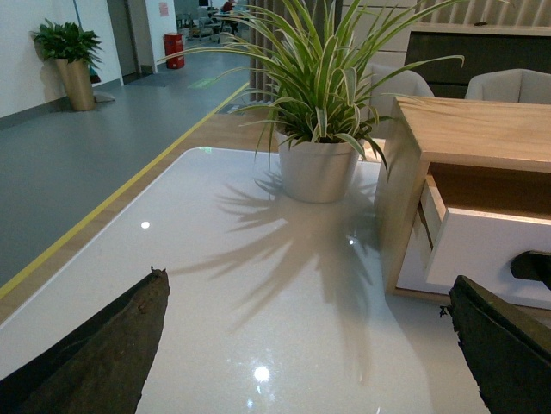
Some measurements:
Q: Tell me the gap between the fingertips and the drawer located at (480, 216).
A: 0.237 metres
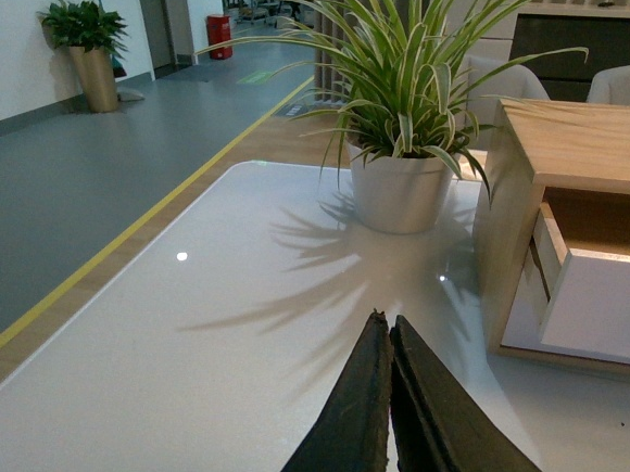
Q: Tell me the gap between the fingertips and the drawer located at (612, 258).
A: 0.231 metres
